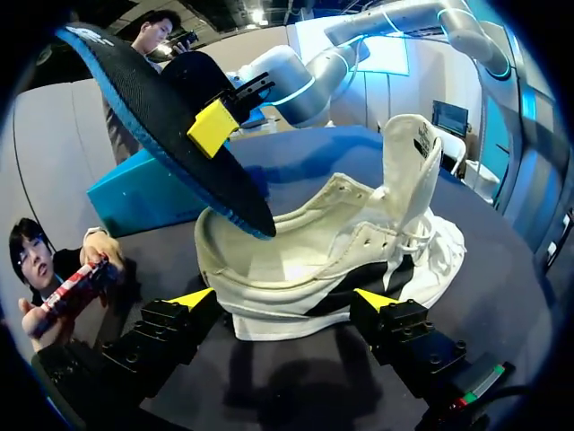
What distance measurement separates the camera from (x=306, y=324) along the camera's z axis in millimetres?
144

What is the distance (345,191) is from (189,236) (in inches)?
10.59

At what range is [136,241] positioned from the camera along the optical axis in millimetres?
308

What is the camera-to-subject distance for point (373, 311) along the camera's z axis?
0.258 feet

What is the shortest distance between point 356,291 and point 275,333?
8.7cm

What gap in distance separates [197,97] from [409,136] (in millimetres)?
191

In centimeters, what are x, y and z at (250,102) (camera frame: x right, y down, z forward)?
(-3.4, -11.4, 15.8)

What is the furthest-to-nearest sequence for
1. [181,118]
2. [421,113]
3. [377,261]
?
[421,113] > [377,261] > [181,118]

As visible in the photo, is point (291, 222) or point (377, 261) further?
point (291, 222)

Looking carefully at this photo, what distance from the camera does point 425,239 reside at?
110 mm

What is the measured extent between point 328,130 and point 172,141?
2.902 ft

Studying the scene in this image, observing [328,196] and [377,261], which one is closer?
[377,261]

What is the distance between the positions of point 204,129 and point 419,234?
15.8 centimetres

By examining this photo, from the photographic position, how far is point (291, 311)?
0.124 meters

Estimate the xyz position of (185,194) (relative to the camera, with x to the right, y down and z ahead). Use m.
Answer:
(-0.178, -0.045, 0.302)

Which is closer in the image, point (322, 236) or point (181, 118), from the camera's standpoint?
point (181, 118)

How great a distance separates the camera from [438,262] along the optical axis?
13.1cm

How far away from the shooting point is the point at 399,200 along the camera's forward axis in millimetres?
133

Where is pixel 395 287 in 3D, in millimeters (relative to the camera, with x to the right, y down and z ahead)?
(88, 55, 127)

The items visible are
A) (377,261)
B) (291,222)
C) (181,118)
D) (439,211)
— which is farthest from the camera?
(439,211)

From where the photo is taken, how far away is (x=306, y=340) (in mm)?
153

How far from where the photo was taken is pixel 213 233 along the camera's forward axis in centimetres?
12.2

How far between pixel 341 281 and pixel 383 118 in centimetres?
238.7
